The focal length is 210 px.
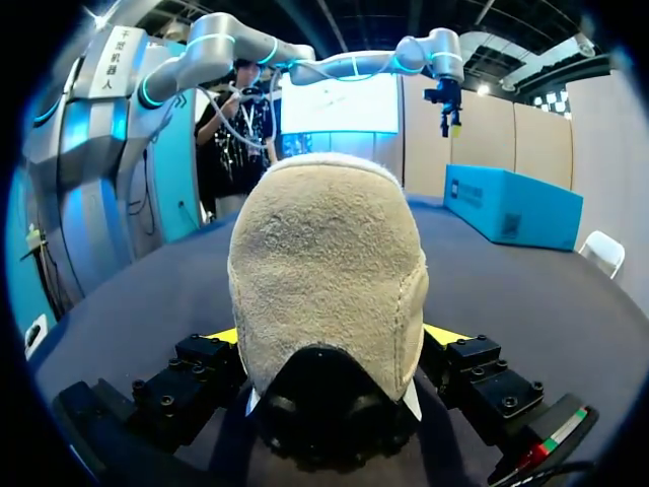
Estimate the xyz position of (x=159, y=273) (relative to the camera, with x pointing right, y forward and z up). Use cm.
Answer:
(-26.4, 23.2, -3.5)

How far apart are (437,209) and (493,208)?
0.259 metres

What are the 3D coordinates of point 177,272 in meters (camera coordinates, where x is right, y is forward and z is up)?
(-0.227, 0.238, -0.032)

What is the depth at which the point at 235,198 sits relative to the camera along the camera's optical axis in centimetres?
96.6

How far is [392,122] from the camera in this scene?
5.231 ft

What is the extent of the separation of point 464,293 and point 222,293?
0.849 ft

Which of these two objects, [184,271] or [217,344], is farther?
[184,271]

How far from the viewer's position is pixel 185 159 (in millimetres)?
1915

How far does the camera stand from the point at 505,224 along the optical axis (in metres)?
0.313

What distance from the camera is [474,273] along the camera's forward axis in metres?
0.235

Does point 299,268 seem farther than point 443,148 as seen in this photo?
No

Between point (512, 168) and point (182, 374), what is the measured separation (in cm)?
276.0

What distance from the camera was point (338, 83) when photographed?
1479 millimetres

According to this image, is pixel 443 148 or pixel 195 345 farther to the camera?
pixel 443 148

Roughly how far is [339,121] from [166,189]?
1.960 meters

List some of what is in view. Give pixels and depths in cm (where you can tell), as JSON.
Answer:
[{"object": "shoe", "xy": [325, 264], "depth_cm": 5.1}, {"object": "teal shoebox", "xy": [512, 202], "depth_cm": 29.2}, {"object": "dark table", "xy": [536, 293]}]

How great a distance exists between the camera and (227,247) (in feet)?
1.067

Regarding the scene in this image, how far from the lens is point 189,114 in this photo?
5.784 feet
